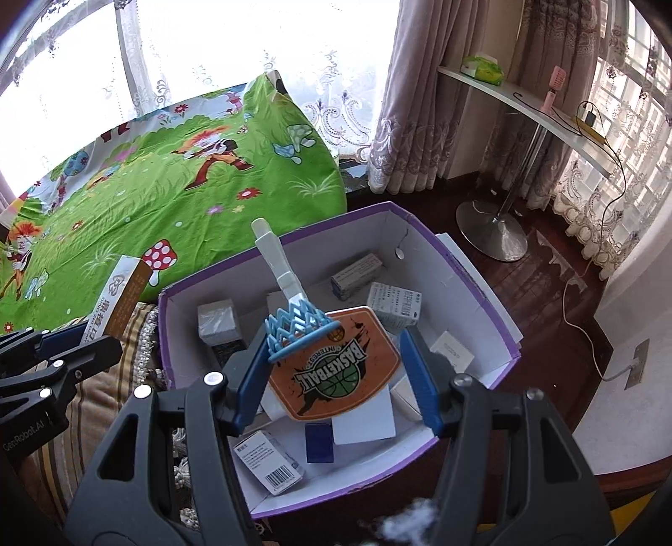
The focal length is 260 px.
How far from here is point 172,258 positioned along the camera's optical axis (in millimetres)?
266

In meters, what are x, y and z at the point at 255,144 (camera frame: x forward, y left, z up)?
(0.416, 0.152, 0.211)

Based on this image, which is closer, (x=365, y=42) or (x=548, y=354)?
(x=365, y=42)

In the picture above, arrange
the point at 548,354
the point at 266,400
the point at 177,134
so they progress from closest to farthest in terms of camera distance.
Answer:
the point at 266,400 < the point at 177,134 < the point at 548,354

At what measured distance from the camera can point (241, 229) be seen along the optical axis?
11.51 inches

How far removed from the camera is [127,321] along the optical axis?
118 mm

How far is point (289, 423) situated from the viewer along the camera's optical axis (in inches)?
9.83

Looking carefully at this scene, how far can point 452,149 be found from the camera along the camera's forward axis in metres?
1.11

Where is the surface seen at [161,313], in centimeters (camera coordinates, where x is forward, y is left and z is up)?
(21.3, 18.2, -5.4)

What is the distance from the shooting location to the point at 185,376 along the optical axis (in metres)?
0.20

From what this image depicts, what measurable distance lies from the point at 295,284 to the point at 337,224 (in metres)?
0.17

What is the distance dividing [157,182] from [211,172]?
4.54 inches

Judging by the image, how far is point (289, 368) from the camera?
11.6 cm

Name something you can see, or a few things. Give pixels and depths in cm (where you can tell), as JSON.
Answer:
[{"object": "purple-rimmed white cardboard box", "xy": [474, 269]}, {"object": "cartons", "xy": [269, 463], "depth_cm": 19.4}, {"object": "purple box", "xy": [482, 294], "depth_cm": 23.6}, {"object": "toy hoop", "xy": [332, 364]}]

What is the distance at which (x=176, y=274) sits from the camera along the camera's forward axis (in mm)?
251

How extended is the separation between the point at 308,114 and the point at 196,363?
36.04 inches

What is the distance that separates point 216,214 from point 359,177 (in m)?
0.99

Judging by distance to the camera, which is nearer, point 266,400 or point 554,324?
point 266,400
